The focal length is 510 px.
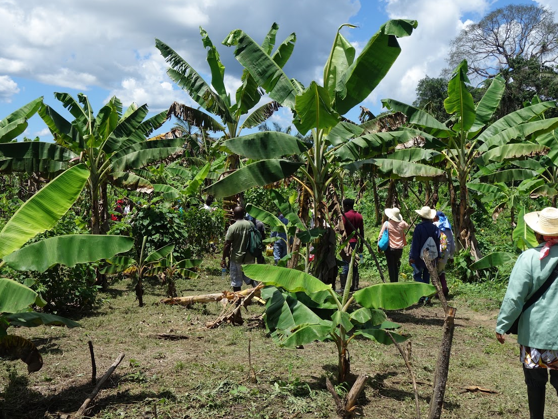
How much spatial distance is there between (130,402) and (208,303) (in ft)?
15.1

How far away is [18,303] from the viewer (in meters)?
3.77

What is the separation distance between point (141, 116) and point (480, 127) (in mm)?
6759

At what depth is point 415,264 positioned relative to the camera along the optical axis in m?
8.80

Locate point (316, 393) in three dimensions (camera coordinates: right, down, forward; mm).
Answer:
(376, 1834, 5058)

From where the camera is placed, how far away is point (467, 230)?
35.9 feet

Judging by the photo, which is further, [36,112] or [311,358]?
[36,112]

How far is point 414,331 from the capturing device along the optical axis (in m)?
7.55

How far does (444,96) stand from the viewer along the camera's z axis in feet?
126

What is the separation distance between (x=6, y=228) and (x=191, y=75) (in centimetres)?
869

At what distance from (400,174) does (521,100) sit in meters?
30.7

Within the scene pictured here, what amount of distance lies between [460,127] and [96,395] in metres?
7.74

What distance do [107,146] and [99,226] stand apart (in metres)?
1.59

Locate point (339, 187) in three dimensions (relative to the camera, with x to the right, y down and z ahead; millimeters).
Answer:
(1638, -605, 13658)

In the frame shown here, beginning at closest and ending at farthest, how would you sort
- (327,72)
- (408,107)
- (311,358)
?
(311,358) → (327,72) → (408,107)

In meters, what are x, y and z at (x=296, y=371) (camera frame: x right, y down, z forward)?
(0.20, 1.81, 5.64)

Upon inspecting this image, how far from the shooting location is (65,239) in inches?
170

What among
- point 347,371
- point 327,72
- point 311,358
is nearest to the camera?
point 347,371

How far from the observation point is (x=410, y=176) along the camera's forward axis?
8471 millimetres

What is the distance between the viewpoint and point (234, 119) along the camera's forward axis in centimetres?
1286

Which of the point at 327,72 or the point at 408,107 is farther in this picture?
the point at 408,107

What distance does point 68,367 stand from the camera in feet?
18.5
